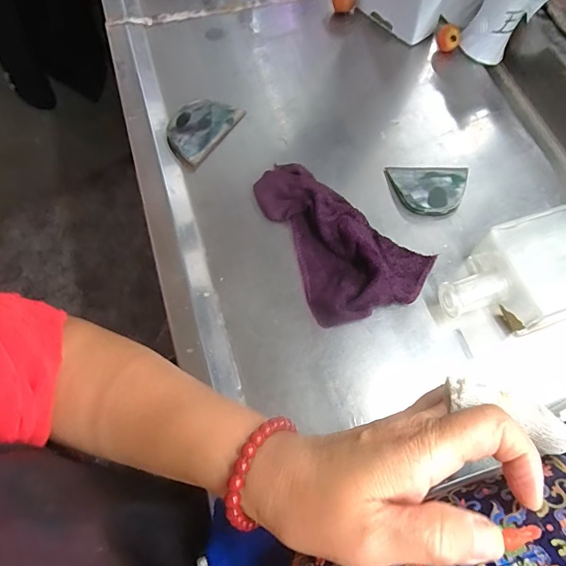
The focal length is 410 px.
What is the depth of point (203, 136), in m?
0.430
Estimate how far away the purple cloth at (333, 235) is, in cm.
38.3
